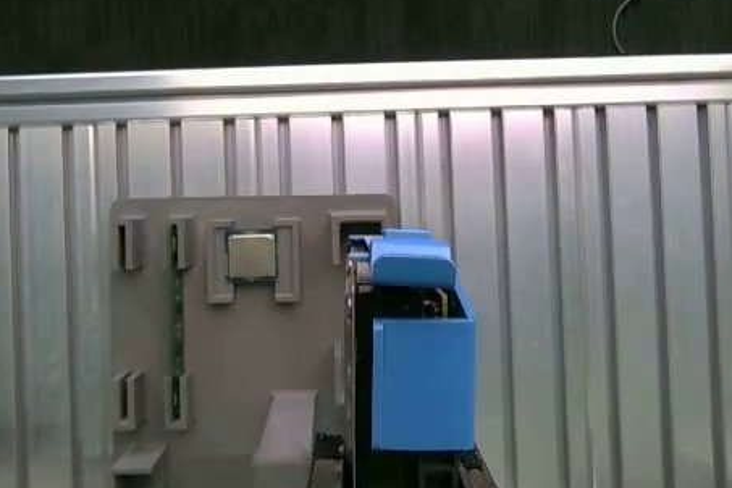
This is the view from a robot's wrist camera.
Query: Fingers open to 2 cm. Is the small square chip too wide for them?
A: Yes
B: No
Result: A: Yes
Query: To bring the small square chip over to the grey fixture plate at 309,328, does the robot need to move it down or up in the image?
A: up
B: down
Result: B: down
